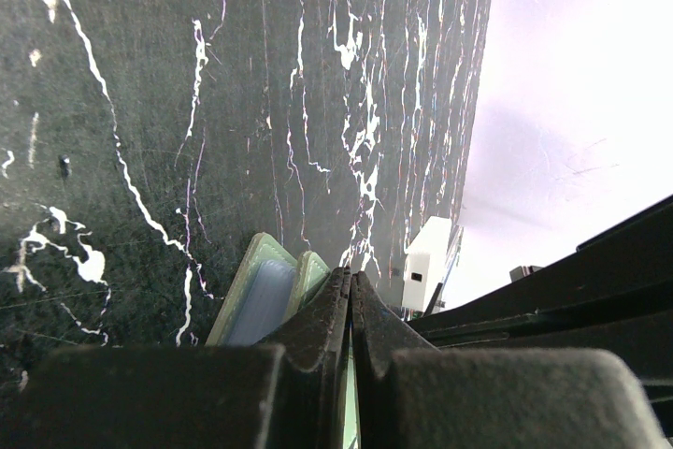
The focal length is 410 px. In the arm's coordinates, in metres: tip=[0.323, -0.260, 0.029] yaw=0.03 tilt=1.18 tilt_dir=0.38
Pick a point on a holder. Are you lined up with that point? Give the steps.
Holder: at (263, 298)
Spot straight below the gripper: (346, 276)
Error right in the image: about -0.027 m
Error up in the image: about 0.004 m
Image right, in the arm's axes = (cos(yaw), sin(yaw)) = (cos(0.03), sin(0.03)) = (1.000, 0.030)
Image up, in the arm's axes = (-sin(yaw), cos(yaw)) = (-0.030, 1.000)
Move = error right * image right + error up * image up = -0.027 * (1.000, 0.030) + 0.004 * (-0.030, 1.000) = (-0.027, 0.003) m
New position = tip + move = (0.323, -0.260) + (-0.027, 0.003) = (0.296, -0.257) m
Distance to move = sqrt((-0.027)^2 + 0.003^2) = 0.027 m
Lined up (within 0.02 m)? 0.027 >= 0.02, so no
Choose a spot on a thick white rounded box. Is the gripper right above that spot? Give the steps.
Thick white rounded box: at (426, 262)
Spot straight below the gripper: (346, 276)
Error right in the image: about 0.201 m
Error up in the image: about -0.133 m (measured in the arm's xy plane; from this camera angle, the point appears above the landing spot)
Image right, in the arm's axes = (cos(yaw), sin(yaw)) = (cos(0.03), sin(0.03)) = (1.000, 0.030)
Image up, in the arm's axes = (-sin(yaw), cos(yaw)) = (-0.030, 1.000)
Move = error right * image right + error up * image up = 0.201 * (1.000, 0.030) + (-0.133) * (-0.030, 1.000) = (0.205, -0.127) m
New position = tip + move = (0.323, -0.260) + (0.205, -0.127) = (0.528, -0.387) m
Distance to move = sqrt(0.205^2 + (-0.127)^2) = 0.241 m
Lined up (within 0.02 m)? 0.241 >= 0.02, so no
